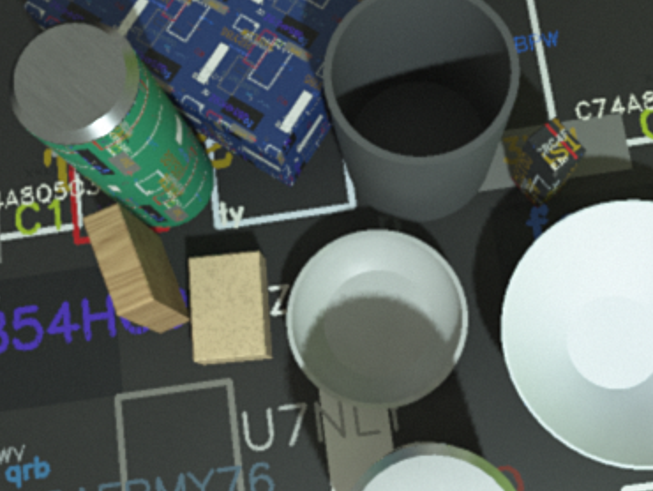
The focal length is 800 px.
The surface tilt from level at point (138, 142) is 90°.
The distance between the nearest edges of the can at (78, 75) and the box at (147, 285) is 5 mm.
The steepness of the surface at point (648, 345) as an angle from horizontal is 0°.
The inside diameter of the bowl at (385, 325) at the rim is 85 mm.
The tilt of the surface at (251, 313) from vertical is 89°.
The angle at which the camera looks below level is 75°.
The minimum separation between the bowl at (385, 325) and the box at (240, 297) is 13 mm.
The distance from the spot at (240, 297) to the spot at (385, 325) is 76 mm.
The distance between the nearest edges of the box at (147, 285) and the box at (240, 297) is 5 mm.
